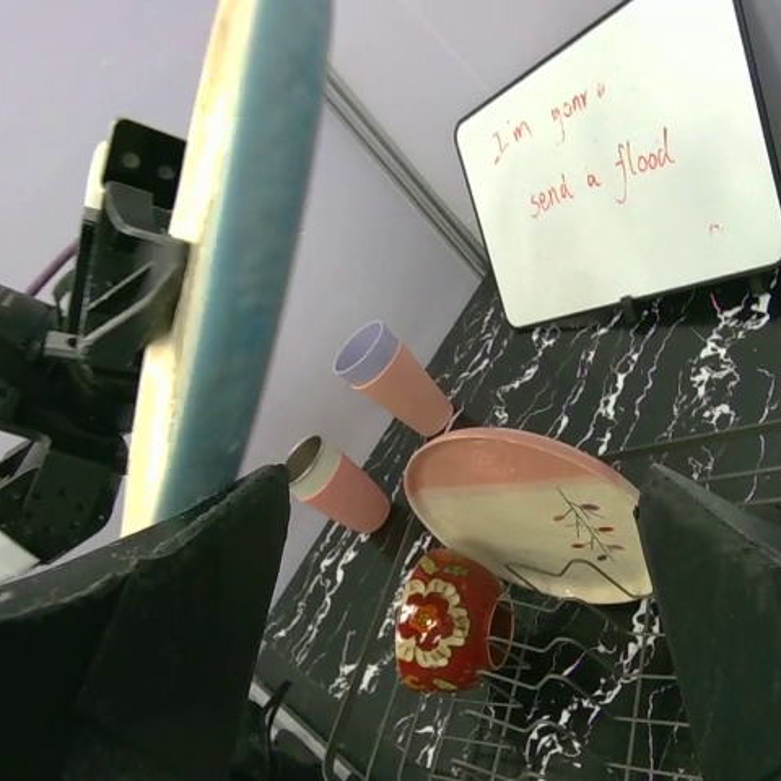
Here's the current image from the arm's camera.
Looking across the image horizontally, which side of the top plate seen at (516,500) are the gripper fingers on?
left
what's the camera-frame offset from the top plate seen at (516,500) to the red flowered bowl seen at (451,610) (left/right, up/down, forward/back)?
4.8 cm to the left / 8.4 cm down / 0.7 cm forward
